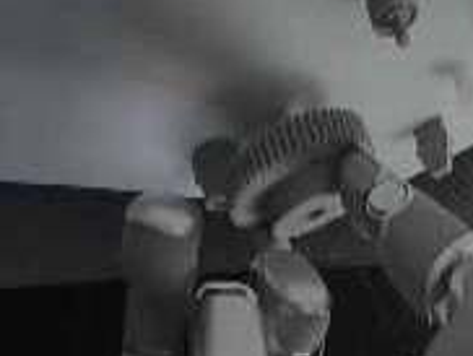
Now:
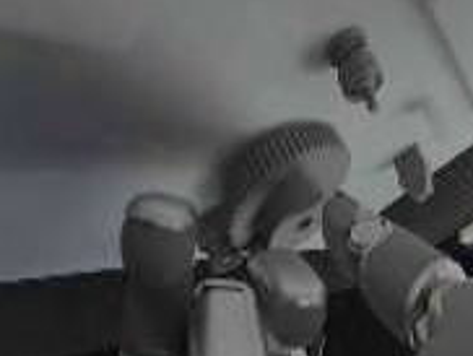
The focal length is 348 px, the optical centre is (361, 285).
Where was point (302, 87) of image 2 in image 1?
[326, 14]
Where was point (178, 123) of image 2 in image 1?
[183, 27]
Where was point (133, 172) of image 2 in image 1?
[130, 79]
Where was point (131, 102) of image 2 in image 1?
out of view
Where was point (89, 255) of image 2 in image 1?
[79, 170]
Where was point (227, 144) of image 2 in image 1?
[237, 66]
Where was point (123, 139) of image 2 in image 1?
[121, 34]
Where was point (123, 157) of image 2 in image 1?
[120, 57]
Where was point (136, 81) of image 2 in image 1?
out of view
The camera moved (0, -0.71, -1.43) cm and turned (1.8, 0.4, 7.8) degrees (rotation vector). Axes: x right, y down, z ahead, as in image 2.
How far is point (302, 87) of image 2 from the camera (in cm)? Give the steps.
In image 1: (326, 14)
Lens distortion: too large to triangulate
Estimated depth ≈ 11.0 cm
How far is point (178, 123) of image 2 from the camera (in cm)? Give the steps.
In image 1: (183, 27)
Lens distortion: too large to triangulate
Estimated depth ≈ 9.4 cm
